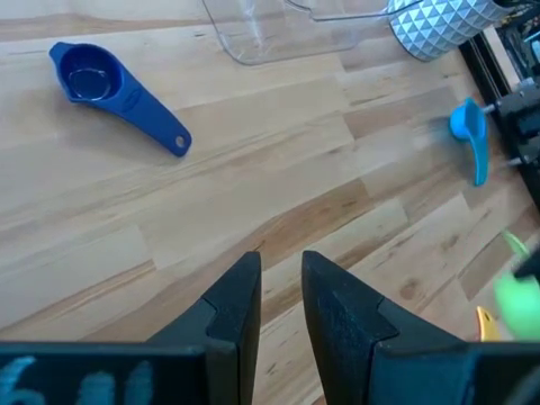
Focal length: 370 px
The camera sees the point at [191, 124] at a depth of 35.8 centimetres.
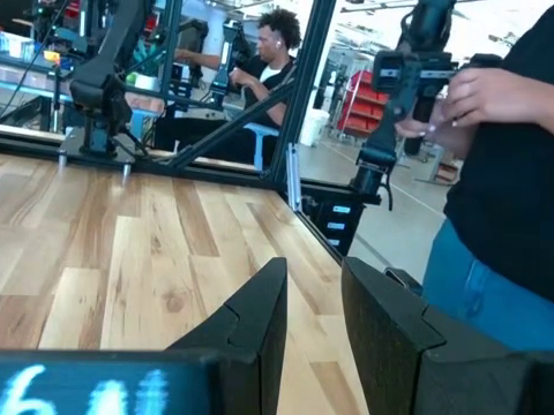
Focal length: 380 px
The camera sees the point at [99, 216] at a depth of 52.3 centimetres.
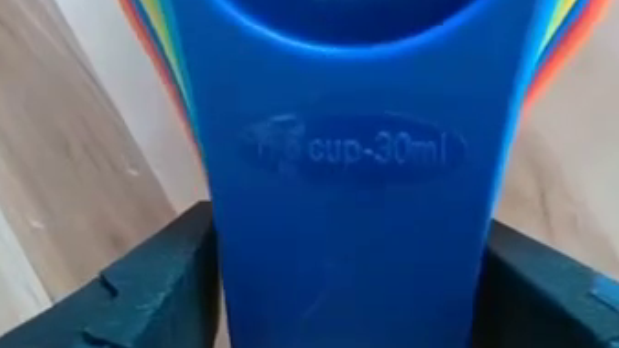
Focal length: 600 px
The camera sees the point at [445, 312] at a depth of 8.7 centimetres.
